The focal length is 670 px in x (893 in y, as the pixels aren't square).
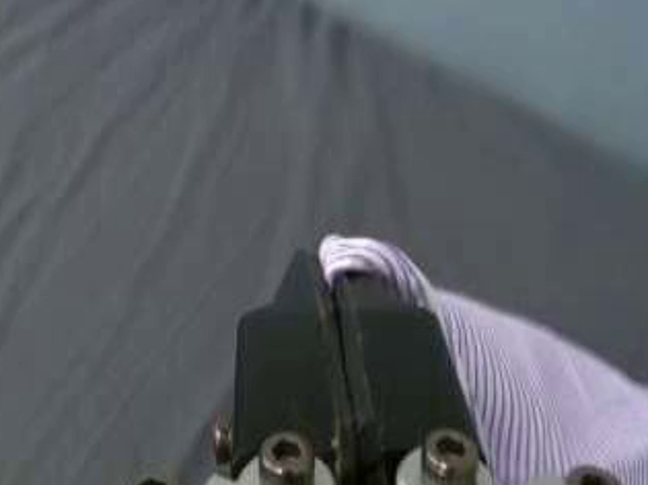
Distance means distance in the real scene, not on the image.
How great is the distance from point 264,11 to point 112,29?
16.6 cm

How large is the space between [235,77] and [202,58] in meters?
0.04

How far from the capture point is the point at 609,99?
0.61 m

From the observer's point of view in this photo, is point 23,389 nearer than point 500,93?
Yes

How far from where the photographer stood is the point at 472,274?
0.52 m

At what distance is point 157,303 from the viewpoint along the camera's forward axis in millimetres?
534

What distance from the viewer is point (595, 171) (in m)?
0.59

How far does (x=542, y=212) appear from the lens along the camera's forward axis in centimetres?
56.0

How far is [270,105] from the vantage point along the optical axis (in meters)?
0.65

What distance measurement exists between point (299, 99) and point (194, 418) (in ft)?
0.89

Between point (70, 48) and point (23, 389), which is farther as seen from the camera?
point (70, 48)

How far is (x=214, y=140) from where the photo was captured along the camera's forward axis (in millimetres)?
625

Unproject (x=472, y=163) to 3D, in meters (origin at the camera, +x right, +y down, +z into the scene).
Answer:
(0.124, -0.050, 0.593)

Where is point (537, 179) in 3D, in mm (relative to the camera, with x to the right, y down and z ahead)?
(175, -38, 582)

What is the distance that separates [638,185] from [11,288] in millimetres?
531

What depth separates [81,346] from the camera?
1.716ft
